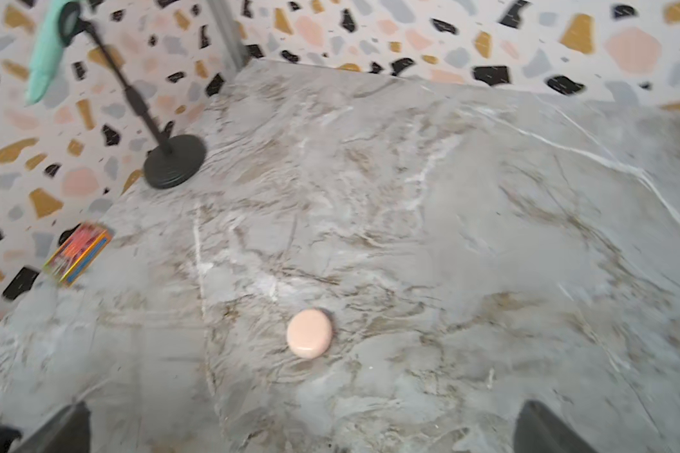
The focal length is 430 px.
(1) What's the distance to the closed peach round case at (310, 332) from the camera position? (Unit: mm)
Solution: It's 459 millimetres away.
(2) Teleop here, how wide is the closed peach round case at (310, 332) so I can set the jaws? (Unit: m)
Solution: My estimate is 0.052 metres.
